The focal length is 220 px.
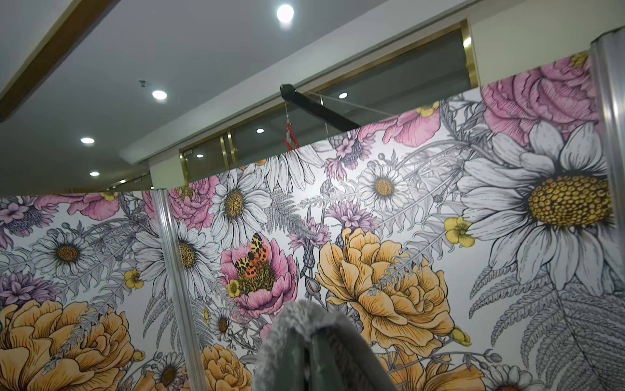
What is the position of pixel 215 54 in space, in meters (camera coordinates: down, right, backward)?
(-1.154, -0.737, -1.778)

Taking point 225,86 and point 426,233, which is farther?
point 225,86

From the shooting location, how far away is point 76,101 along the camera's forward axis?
192.7 centimetres

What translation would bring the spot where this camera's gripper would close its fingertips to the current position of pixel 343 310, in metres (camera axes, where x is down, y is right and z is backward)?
(0.227, 0.107, -0.531)

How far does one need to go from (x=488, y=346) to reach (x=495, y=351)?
1.5cm

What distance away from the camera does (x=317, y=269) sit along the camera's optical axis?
2.132ft

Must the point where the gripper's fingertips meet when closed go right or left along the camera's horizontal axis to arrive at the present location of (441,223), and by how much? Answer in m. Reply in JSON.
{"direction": "right", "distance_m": 0.316}

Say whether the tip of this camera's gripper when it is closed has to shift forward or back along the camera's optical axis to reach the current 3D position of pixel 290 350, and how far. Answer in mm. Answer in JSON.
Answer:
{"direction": "back", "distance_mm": 21}

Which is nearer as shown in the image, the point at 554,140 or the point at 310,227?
the point at 554,140

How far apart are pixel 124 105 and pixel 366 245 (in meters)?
2.697

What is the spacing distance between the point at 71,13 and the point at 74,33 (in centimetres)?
13.9

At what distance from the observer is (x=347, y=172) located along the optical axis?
59.3cm

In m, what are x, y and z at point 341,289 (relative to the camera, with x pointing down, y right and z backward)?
(0.221, 0.101, -0.624)

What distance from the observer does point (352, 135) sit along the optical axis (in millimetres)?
578

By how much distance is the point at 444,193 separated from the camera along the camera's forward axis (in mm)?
503

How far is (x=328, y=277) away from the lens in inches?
25.09

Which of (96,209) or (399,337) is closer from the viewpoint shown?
(399,337)

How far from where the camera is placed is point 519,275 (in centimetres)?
45.9

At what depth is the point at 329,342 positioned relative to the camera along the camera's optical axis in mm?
78

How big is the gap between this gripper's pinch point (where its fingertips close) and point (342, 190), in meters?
0.525

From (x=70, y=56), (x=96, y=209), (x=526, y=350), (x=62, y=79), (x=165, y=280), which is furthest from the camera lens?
(x=62, y=79)

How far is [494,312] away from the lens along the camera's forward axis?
482 mm

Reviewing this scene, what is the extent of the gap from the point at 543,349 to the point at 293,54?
7.383ft

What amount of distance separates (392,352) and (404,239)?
285mm

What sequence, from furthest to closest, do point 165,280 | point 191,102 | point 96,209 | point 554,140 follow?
point 191,102, point 165,280, point 96,209, point 554,140

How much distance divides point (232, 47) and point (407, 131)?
1.786 metres

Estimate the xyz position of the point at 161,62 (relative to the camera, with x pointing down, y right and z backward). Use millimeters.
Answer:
(-1066, -1140, -1722)
